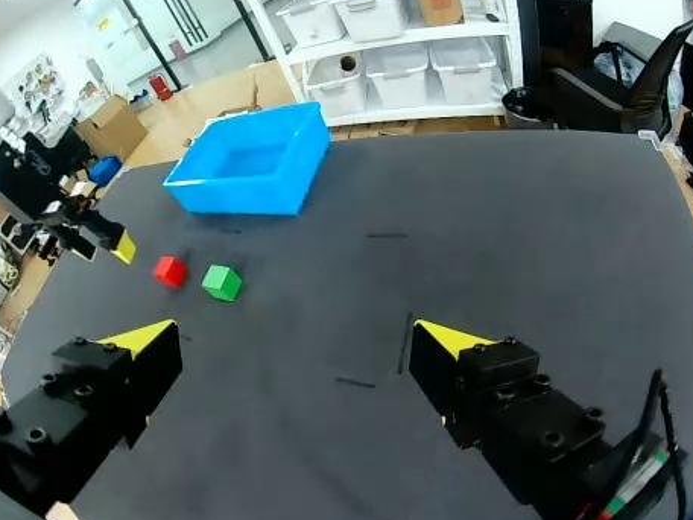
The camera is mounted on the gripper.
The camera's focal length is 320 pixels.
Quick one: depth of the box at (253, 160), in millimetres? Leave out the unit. 517
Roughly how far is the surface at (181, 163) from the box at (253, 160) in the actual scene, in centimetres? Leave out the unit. 12.4
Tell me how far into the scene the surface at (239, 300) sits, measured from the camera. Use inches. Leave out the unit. 14.1
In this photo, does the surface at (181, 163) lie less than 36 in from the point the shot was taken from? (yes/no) yes
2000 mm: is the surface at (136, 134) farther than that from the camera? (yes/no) yes
